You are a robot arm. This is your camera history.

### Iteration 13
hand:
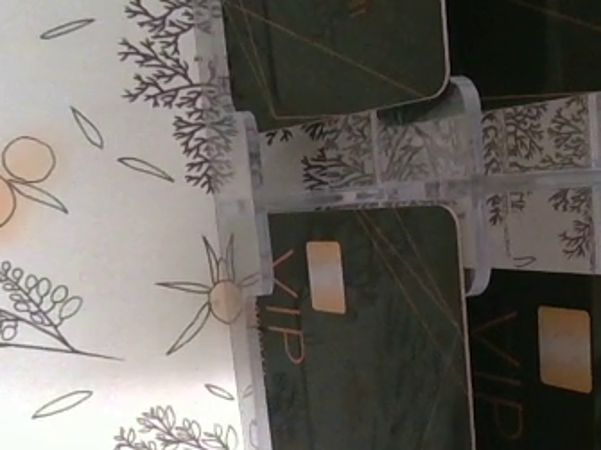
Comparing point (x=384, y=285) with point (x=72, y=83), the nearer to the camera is point (x=384, y=285).
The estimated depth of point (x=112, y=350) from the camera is 5.1 inches.
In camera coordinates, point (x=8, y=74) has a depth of 5.0 inches.
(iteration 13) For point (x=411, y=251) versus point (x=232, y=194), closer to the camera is point (x=411, y=251).

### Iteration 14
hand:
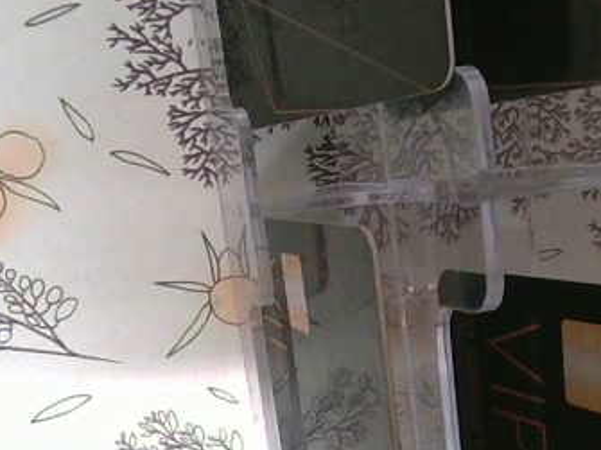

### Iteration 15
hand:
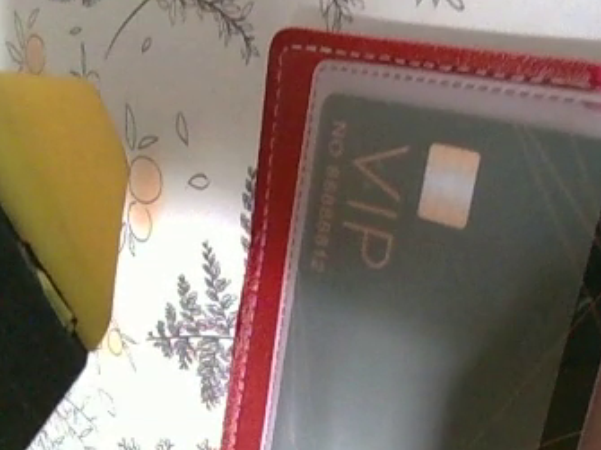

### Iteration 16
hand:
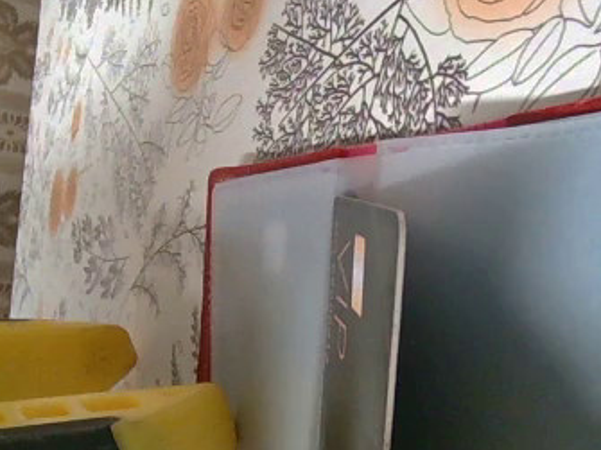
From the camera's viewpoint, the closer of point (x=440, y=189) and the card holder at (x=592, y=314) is the card holder at (x=592, y=314).
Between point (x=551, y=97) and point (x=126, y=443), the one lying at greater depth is point (x=126, y=443).
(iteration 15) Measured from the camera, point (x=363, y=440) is 4.8 inches away.
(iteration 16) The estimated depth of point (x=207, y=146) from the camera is 8.4 inches.
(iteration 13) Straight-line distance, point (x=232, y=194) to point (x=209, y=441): 1.9 inches.
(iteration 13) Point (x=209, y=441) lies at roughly 5.2 inches from the camera.
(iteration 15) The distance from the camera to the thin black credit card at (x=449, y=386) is 4.3 inches.
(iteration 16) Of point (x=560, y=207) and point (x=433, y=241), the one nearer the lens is point (x=560, y=207).
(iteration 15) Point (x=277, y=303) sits 5.3 inches from the camera.
